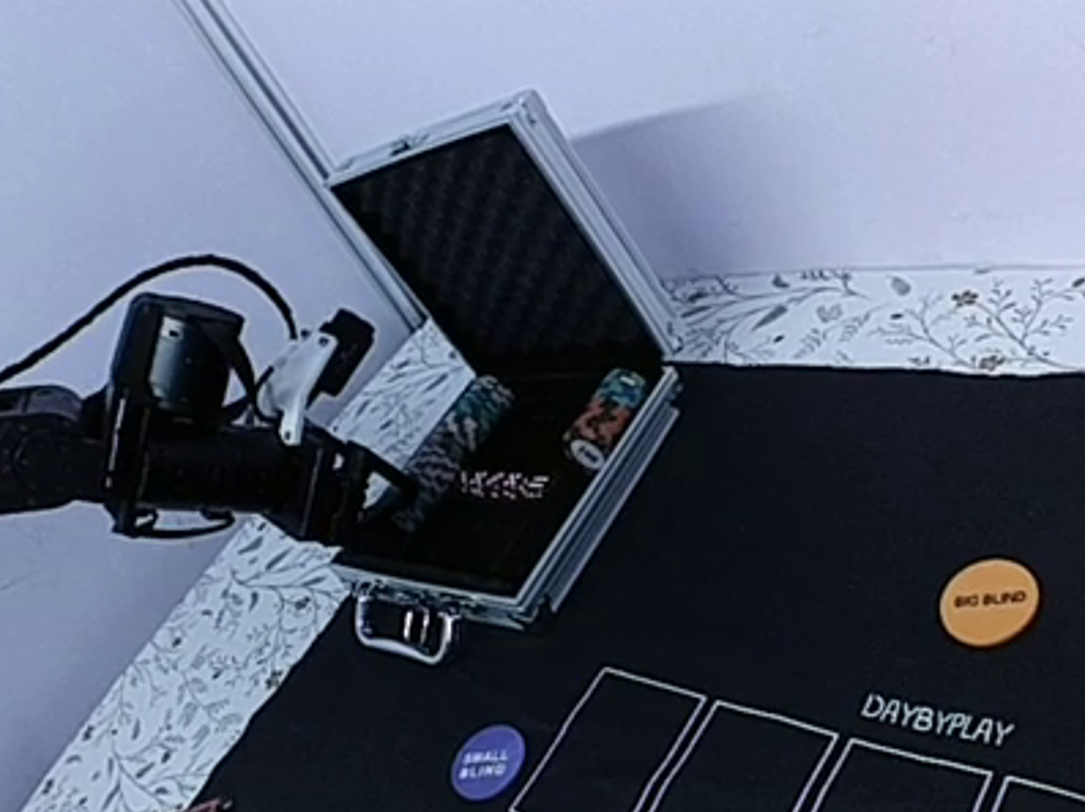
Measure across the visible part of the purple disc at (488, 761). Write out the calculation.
Physical span ≈ 4.7 cm
Endpoints: (458, 792), (518, 732)
Span in the image = √((518 - 458)² + (792 - 732)²) = 85 px
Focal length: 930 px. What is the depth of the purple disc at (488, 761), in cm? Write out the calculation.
Distance from the camera = focal length × physical span / span in the image = 930 × 4.7 / 85 = 51.4 cm
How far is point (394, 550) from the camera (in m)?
0.66
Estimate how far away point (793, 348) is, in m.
0.63
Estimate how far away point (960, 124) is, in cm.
52.3
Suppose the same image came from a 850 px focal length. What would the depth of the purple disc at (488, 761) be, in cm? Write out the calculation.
Distance from the camera = focal length × physical span / span in the image = 850 × 4.7 / 85 = 47.0 cm
